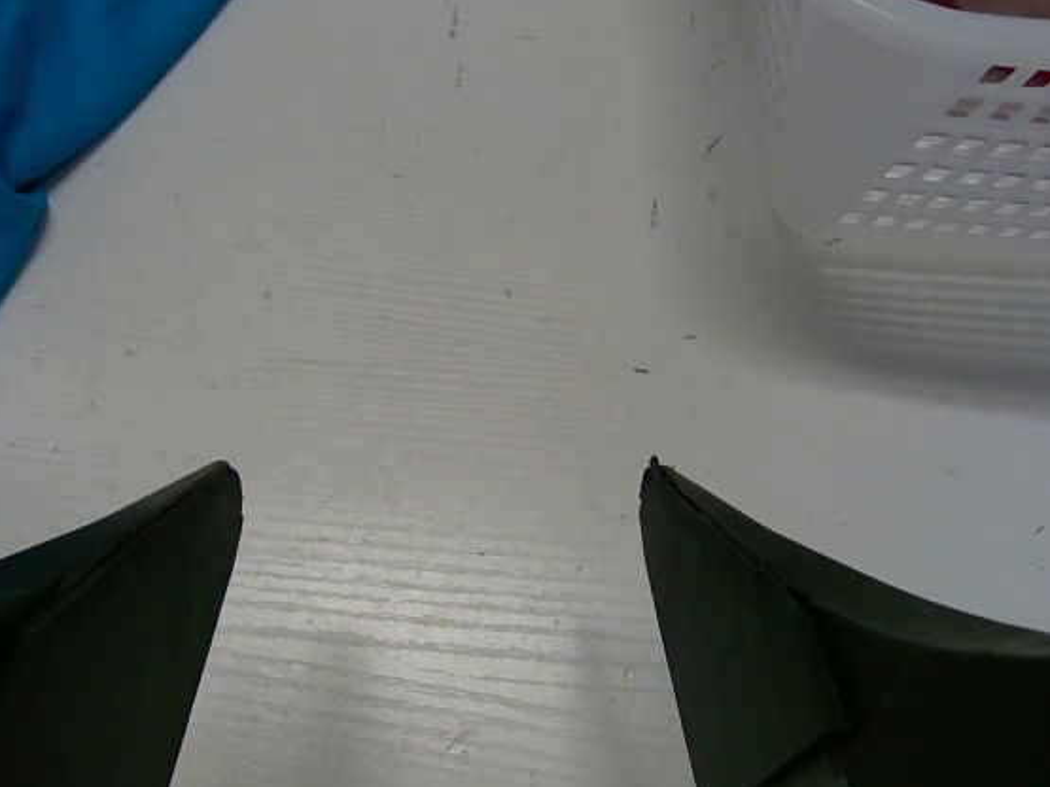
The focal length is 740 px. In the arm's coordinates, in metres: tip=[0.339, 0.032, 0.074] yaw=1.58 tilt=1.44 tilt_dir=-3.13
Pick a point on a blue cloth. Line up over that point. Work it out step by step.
Blue cloth: at (12, 48)
Spot straight below the gripper: (448, 584)
Error right in the image ≈ -0.177 m
Error up in the image ≈ 0.205 m
Image right, in the arm's axes = (cos(yaw), sin(yaw)) = (cos(1.58), sin(1.58)) = (-0.009, 1.000)
Image up, in the arm's axes = (-sin(yaw), cos(yaw)) = (-1.000, -0.009)
Move = error right * image right + error up * image up = -0.177 * (-0.009, 1.000) + 0.205 * (-1.000, -0.009) = (-0.203, -0.179) m
New position = tip + move = (0.339, 0.032) + (-0.203, -0.179) = (0.136, -0.147) m
Distance to move = sqrt((-0.203)^2 + (-0.179)^2) = 0.271 m
Lined up before moving (within 0.02 m)? 0.271 >= 0.02, so no
